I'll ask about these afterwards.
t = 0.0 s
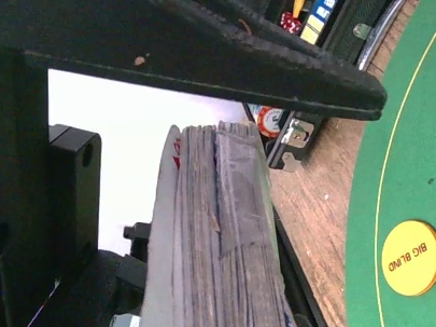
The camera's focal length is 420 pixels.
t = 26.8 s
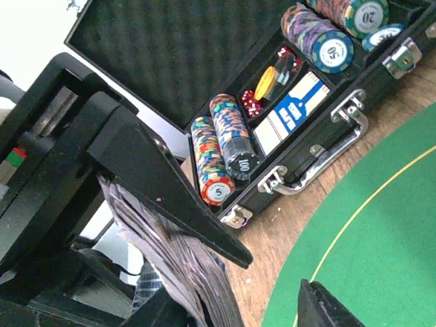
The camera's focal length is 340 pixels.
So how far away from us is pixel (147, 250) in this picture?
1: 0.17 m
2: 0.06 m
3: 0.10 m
3
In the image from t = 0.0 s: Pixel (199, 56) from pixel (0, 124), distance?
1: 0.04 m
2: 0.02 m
1
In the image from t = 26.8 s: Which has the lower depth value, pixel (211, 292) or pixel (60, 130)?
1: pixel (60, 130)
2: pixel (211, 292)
2
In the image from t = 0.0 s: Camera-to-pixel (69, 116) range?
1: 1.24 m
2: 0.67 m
2
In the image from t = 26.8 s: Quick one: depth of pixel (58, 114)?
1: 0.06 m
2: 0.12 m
2
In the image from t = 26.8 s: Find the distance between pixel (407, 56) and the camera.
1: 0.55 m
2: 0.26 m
2
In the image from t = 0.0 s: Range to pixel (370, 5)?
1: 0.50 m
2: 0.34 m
2
